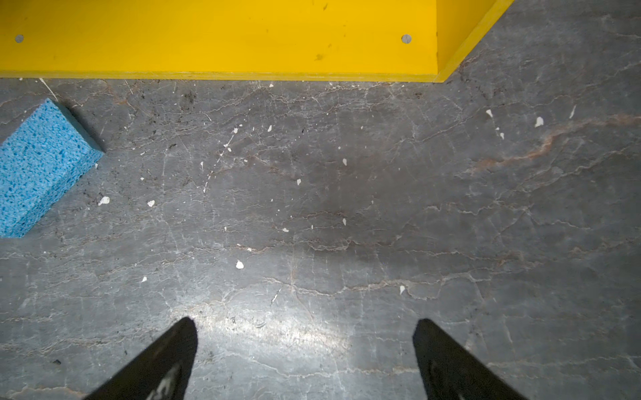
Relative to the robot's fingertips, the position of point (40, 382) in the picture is lower.
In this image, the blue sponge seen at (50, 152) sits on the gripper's left.
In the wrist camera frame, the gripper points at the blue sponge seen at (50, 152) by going up.
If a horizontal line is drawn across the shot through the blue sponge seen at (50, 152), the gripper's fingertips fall below it.
